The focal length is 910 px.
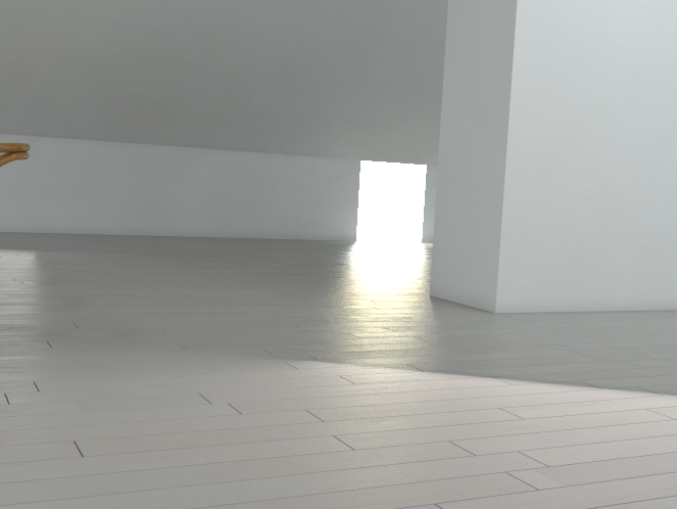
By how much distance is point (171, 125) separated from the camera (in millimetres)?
8899

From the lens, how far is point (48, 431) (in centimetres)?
228

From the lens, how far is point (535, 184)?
4.89m

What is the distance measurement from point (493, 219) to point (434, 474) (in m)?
2.97

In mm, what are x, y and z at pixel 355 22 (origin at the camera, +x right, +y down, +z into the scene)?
(158, -2085, 8167)

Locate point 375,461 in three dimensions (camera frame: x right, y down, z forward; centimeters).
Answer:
(9, 49, 216)

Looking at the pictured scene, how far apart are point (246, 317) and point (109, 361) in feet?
3.86

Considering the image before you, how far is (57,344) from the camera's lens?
3.38 meters

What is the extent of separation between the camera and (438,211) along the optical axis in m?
5.42

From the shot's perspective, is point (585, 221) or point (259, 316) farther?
point (585, 221)

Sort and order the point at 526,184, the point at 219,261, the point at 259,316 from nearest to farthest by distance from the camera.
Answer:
the point at 259,316 → the point at 526,184 → the point at 219,261

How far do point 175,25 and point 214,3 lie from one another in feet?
1.33

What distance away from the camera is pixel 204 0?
758 centimetres

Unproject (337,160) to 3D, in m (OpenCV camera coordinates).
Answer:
(-0.01, -1.03, 9.96)

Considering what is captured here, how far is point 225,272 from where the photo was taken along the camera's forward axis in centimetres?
617

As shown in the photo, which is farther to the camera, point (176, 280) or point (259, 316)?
point (176, 280)

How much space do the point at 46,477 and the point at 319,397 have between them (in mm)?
998

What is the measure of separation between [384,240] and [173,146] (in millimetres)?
14695

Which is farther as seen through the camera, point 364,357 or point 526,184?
point 526,184

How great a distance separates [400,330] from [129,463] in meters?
2.18

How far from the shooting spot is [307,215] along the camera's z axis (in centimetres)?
988

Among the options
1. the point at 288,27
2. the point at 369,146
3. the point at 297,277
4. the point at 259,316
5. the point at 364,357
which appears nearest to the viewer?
the point at 364,357

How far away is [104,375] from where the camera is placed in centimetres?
293
